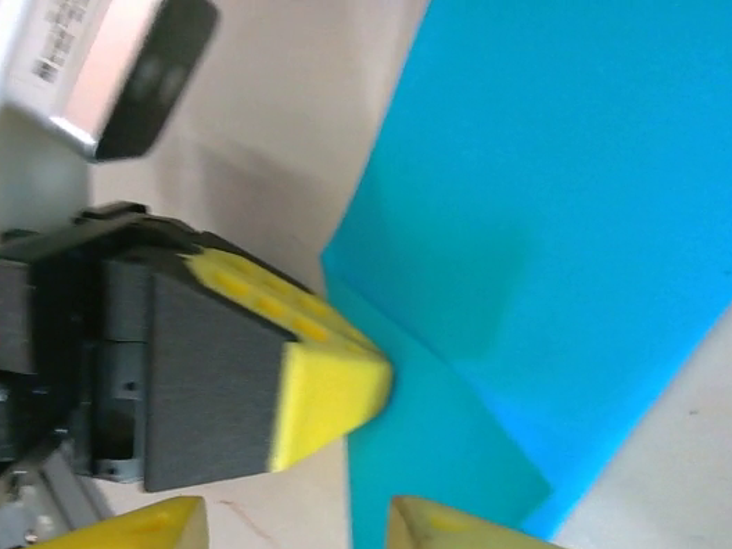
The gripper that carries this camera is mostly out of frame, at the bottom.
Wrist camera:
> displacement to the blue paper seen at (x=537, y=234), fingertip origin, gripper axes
right 57mm; up 34mm; forward 57mm
